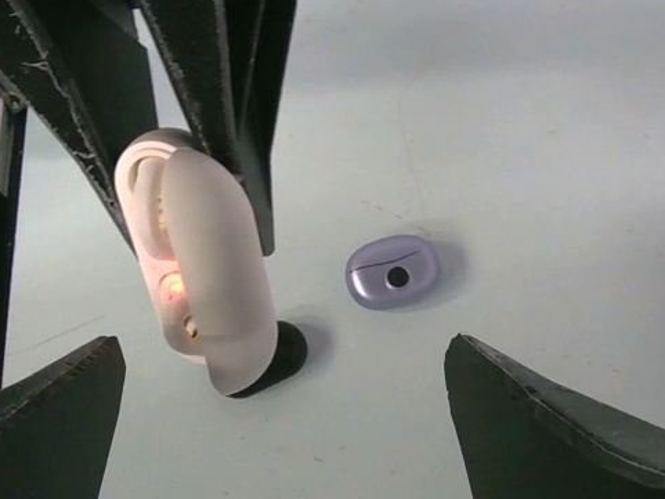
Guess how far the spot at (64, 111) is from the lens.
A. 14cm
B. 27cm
A
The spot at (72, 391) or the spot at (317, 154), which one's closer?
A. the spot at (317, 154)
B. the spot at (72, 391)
B
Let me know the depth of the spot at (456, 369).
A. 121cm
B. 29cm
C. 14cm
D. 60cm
C
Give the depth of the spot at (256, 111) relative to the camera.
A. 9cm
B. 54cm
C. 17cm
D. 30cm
C
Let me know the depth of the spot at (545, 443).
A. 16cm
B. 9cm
B
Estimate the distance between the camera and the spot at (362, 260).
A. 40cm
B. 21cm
A
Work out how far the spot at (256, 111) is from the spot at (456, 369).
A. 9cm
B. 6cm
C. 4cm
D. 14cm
A
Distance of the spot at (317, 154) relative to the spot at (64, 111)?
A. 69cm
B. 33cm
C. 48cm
B
